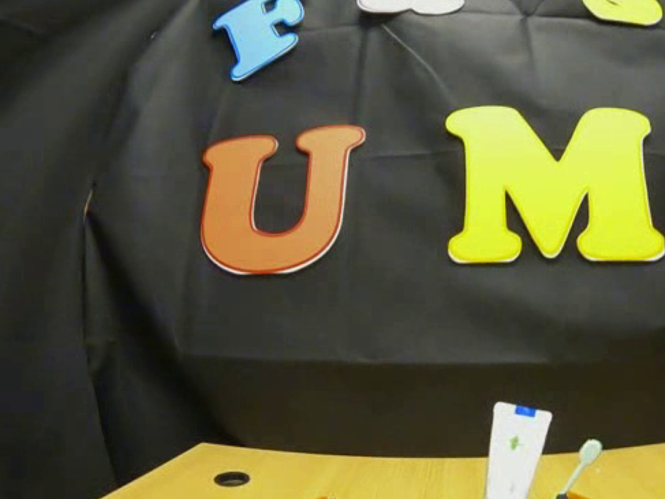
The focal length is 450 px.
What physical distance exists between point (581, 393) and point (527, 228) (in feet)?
0.97

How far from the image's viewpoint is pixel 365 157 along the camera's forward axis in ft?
2.26

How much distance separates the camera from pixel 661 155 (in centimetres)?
55.0

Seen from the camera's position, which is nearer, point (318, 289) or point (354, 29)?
point (318, 289)

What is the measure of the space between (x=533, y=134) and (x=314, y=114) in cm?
36.5

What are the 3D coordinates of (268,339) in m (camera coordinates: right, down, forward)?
(-0.101, 0.150, 0.650)

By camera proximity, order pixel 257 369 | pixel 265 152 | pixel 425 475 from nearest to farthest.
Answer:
pixel 425 475, pixel 257 369, pixel 265 152

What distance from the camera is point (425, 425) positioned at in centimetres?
58.7

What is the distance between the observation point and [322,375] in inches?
24.50

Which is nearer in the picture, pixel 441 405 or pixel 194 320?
pixel 441 405

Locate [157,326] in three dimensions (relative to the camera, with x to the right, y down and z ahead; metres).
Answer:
(-0.300, 0.129, 0.685)

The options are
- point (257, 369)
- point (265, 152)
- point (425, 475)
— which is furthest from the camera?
point (265, 152)

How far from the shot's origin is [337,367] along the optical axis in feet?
2.02

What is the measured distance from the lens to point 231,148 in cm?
74.8

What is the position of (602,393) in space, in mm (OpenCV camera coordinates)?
(398, 238, 526)

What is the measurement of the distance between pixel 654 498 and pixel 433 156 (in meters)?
0.63

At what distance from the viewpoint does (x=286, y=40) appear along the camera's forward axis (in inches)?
31.15

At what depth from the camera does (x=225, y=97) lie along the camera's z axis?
2.574 feet

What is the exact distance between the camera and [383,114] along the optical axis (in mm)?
705

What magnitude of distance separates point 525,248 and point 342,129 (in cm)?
37.0

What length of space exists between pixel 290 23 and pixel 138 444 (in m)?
0.94

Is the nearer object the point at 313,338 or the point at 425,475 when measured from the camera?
the point at 425,475

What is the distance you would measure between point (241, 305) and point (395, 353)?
0.835 ft
